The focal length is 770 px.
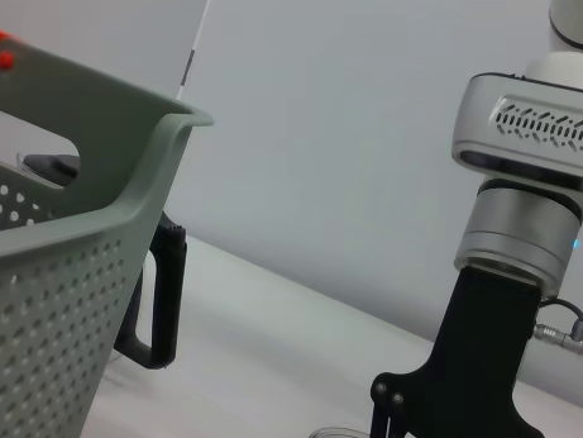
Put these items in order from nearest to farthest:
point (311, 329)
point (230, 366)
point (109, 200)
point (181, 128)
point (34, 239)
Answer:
point (34, 239), point (181, 128), point (109, 200), point (230, 366), point (311, 329)

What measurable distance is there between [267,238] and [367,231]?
0.121 metres

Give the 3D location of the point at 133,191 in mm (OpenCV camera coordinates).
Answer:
(-59, -10, 284)

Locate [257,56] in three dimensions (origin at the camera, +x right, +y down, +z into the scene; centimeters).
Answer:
(-4.0, -19.0, 89.6)

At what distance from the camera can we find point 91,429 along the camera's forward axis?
43.3cm

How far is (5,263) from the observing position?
20.7cm

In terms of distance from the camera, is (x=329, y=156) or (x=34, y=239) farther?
(x=329, y=156)

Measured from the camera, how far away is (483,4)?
0.828 metres

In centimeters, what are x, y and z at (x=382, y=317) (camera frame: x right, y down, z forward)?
(10.5, 11.4, 90.4)

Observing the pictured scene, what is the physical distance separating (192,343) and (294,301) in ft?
0.768

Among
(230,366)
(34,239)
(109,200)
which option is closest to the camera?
(34,239)

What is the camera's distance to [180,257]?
476 millimetres

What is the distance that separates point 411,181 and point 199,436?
18.79 inches

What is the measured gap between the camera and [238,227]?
933mm

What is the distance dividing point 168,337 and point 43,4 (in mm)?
304

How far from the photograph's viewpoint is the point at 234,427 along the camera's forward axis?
50.1 centimetres

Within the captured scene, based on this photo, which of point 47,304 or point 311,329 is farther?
point 311,329

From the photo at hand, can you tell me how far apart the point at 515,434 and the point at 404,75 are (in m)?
0.540

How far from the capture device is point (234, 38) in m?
0.900

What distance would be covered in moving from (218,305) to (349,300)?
9.14 inches

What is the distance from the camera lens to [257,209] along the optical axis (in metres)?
0.923

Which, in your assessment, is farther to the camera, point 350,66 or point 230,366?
point 350,66

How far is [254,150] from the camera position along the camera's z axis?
913 mm
